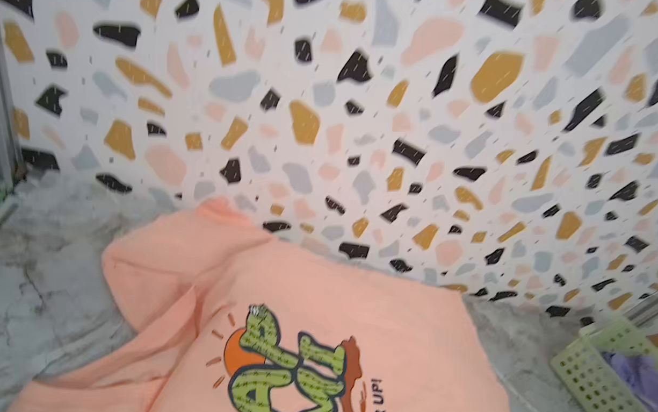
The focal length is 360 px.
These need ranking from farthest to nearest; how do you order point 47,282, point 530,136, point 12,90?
point 530,136
point 12,90
point 47,282

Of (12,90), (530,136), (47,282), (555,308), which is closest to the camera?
(47,282)

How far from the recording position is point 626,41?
1.597 ft

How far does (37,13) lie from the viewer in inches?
16.08

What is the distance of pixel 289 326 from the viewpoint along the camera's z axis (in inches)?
18.58

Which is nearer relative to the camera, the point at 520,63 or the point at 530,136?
the point at 520,63

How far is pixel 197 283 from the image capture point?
1.516ft

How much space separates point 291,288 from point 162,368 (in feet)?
0.672

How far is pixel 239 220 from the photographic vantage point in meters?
0.582

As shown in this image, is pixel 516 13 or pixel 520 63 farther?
pixel 520 63

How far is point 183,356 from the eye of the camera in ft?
1.260

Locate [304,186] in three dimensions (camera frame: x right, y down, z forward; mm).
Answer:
(-40, -24, 567)

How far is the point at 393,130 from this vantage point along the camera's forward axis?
528 millimetres

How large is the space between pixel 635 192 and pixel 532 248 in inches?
6.70

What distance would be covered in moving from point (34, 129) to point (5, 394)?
0.324 meters

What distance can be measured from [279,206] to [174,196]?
16.2 cm

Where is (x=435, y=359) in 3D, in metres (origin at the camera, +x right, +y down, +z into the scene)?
(0.164, 0.223, 0.540)

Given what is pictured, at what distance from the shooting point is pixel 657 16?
474 millimetres

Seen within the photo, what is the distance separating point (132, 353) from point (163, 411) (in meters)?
0.070

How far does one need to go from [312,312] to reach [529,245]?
17.19 inches

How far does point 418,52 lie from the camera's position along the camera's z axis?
47.2 cm

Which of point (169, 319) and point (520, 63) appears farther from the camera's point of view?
point (520, 63)

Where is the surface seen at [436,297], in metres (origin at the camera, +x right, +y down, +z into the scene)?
(0.195, 0.159, 0.647)
